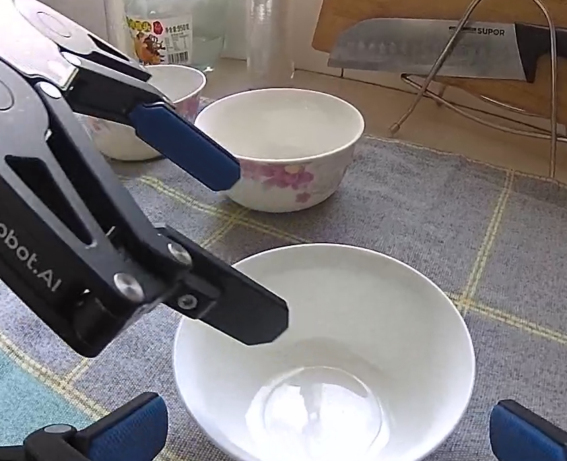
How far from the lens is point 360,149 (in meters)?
0.400

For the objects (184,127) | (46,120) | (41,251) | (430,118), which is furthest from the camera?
(430,118)

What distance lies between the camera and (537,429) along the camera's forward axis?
0.309 ft

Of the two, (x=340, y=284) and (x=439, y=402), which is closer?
(x=439, y=402)

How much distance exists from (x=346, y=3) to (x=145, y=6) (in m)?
0.216

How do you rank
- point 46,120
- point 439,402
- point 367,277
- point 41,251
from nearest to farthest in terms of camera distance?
1. point 41,251
2. point 46,120
3. point 439,402
4. point 367,277

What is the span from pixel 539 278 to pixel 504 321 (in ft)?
0.165

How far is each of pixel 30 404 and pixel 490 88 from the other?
39.4 cm

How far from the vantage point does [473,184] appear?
1.209 ft

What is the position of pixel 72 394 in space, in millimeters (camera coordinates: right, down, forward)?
(-106, 78, 223)

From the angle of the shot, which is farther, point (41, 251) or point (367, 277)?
point (367, 277)

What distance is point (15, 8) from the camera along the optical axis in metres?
0.153

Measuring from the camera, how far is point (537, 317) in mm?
256

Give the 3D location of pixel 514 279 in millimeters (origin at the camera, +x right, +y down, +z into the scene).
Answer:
(140, 28, 282)

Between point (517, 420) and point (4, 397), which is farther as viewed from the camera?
point (4, 397)

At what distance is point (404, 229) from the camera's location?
12.61 inches

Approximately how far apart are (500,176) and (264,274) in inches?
10.40

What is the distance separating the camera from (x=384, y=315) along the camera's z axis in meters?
0.185

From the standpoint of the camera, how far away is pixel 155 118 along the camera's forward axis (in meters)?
0.208

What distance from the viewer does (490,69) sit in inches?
14.56

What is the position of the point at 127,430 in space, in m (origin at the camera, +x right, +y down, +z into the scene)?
(-0.036, 0.043, 0.102)

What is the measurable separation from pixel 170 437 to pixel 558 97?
0.362m

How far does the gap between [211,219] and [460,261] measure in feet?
0.538
